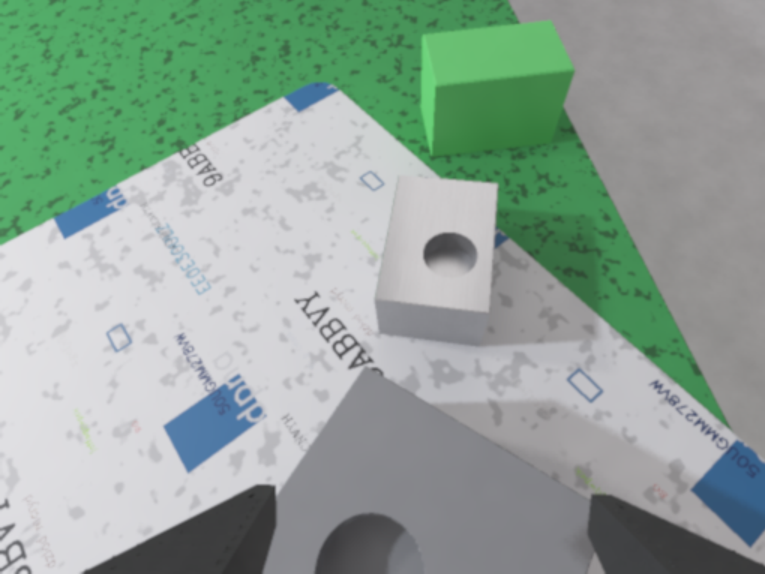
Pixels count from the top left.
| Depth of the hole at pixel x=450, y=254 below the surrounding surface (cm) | 1.3 |
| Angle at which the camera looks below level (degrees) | 60 |
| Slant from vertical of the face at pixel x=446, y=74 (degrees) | 90 |
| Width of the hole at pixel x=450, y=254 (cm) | 2.6 |
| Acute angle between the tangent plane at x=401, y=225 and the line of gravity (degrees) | 90 |
